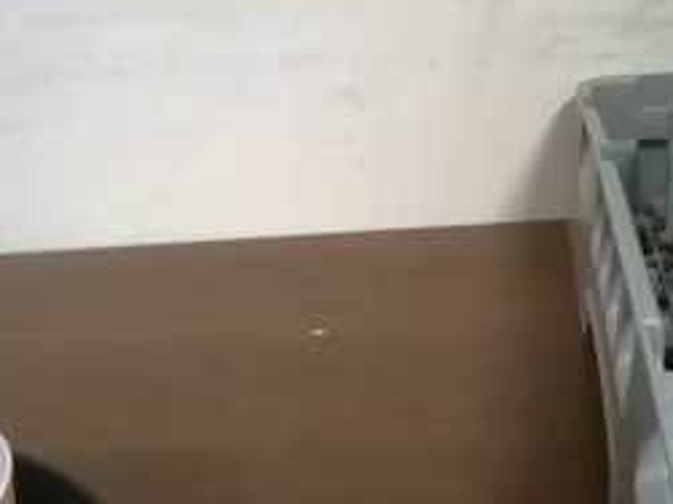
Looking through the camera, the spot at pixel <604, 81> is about 0.565 metres away.
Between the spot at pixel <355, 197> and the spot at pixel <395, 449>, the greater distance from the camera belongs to the spot at pixel <355, 197>.
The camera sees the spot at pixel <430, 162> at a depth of 0.618 metres.
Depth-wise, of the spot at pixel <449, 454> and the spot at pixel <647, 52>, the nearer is the spot at pixel <449, 454>.
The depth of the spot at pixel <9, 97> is 0.645 metres.
